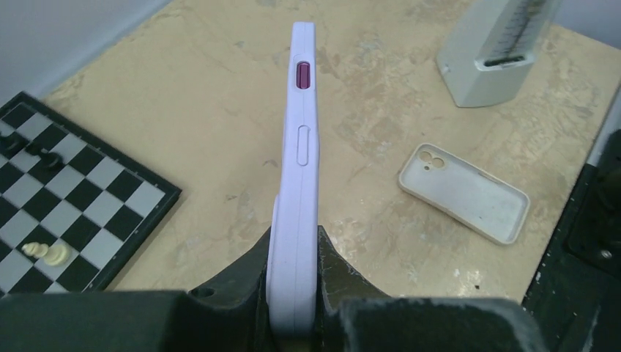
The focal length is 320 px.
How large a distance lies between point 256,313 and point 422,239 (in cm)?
33.5

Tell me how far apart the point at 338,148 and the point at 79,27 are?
465 millimetres

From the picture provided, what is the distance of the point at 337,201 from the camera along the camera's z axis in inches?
15.64

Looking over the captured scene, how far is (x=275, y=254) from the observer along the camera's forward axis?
0.08 m

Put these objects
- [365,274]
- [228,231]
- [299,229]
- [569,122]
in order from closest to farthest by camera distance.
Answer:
1. [299,229]
2. [365,274]
3. [228,231]
4. [569,122]

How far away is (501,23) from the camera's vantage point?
35.7 centimetres

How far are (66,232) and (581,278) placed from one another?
590mm

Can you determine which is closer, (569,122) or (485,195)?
(485,195)

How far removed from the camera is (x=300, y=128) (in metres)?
0.11

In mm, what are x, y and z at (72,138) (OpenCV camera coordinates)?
(-331, -54, 424)

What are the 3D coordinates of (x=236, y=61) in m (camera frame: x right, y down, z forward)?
(-0.127, -0.188, 0.501)

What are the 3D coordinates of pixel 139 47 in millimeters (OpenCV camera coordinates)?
(-295, -220, 522)

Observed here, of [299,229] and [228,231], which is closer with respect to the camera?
[299,229]

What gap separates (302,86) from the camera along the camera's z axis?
122 mm

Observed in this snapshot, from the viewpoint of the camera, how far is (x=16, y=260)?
13.98 inches

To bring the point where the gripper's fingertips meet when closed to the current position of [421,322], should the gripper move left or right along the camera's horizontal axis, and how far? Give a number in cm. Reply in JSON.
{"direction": "right", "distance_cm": 1.9}

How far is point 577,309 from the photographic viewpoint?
33.0cm

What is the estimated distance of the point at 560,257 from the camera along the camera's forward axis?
0.36 metres

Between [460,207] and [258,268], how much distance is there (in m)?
0.35

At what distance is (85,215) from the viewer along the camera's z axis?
376mm

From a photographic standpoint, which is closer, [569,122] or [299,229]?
[299,229]

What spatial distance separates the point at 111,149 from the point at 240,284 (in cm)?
42.7

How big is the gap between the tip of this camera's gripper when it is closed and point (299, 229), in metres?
0.06

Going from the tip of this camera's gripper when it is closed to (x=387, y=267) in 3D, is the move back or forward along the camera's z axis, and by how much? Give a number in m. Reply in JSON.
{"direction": "forward", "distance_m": 0.214}

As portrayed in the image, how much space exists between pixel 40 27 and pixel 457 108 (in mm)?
625

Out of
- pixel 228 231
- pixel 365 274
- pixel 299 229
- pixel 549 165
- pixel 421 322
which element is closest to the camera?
pixel 421 322

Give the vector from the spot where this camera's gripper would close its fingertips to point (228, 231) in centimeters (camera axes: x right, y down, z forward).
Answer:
(-9.8, 4.0, 23.6)
